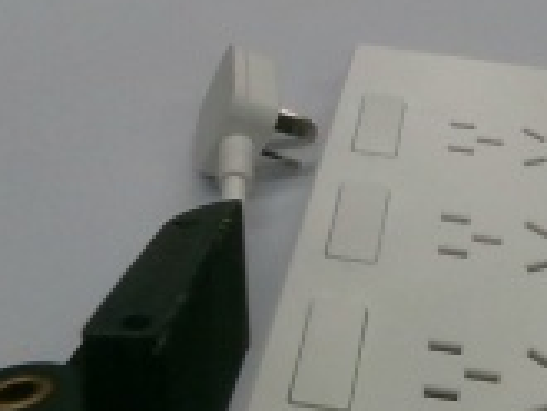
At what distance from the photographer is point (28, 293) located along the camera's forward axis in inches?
8.47

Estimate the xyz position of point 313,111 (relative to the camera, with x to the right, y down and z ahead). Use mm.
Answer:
(16, -36, 278)

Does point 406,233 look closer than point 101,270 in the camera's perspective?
Yes

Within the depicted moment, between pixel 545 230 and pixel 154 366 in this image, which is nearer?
pixel 154 366

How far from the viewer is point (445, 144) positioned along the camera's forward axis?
22.2 cm

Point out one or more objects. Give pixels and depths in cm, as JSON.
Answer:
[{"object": "plug", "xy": [243, 101], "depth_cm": 22.7}, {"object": "power strip", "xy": [442, 293], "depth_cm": 17.9}]

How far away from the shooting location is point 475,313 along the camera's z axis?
0.570ft

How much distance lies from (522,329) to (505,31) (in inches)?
7.54

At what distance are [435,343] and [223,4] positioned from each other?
21.8 centimetres

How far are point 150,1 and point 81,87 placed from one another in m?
0.070

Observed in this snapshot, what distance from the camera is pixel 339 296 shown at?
0.179 metres

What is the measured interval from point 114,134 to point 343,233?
0.359 ft

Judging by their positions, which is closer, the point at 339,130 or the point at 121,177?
the point at 339,130

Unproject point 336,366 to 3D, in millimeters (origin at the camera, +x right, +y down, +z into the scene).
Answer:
(15, 37, 164)

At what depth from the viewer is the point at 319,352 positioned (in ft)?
0.549

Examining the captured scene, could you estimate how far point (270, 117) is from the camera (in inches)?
9.06

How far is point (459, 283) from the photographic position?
181 mm

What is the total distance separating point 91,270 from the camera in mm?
221
